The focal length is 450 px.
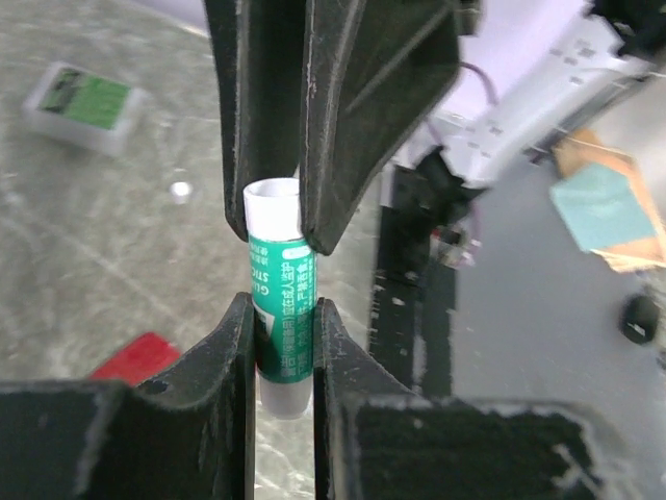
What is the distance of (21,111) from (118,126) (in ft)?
0.42

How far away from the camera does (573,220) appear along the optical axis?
0.82m

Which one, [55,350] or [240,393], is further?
[55,350]

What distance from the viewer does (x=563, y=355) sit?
0.67 metres

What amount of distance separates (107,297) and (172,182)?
0.17 meters

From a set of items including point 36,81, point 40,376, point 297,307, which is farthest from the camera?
point 36,81

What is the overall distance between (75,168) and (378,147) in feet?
1.65

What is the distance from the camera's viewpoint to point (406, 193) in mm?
676

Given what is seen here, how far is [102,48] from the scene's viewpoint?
24.07 inches

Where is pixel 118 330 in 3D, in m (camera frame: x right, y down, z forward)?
(-0.224, 0.084, 0.454)

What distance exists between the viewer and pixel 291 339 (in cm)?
10.4

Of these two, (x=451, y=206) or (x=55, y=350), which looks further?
(x=451, y=206)

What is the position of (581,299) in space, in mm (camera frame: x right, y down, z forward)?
(399, 80, 740)

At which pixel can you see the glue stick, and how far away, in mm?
[284, 281], 123 mm

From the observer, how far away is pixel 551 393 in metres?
0.63

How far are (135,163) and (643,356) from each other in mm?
815

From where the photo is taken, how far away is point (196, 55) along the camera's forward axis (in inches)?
26.34

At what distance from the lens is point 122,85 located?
1.775 ft
